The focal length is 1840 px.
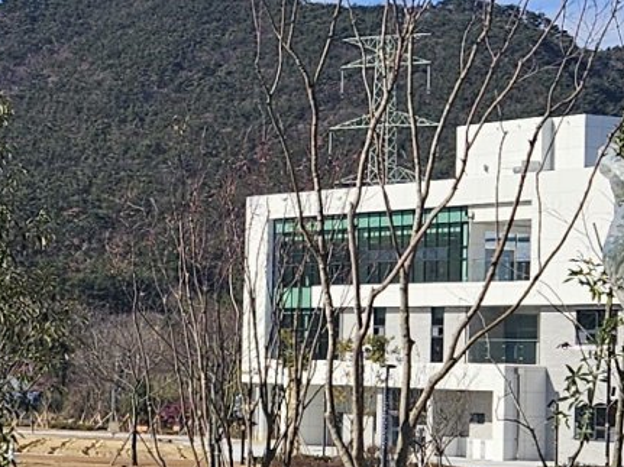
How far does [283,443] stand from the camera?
15.1m

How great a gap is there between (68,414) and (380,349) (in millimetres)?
50937

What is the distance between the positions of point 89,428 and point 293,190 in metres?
54.1

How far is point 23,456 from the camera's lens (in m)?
45.6

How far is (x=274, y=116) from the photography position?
430 inches

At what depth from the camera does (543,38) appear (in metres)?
11.3

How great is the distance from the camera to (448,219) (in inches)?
2121

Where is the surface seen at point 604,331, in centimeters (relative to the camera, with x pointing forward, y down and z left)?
(1465, 78, -233)

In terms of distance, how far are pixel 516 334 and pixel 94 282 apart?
17.3 m

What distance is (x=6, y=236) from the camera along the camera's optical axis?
48.0ft

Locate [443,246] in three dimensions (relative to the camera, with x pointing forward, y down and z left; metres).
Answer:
(55.54, 0.40, -3.97)

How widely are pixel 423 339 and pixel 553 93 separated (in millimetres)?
44567

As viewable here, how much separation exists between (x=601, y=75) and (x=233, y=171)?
5294 cm

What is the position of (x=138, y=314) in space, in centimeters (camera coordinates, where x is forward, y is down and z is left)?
(1664, 73, 157)

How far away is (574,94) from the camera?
11376 mm

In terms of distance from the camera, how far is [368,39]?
14418mm

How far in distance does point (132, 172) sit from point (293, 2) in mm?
56944

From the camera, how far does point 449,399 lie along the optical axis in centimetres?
5275
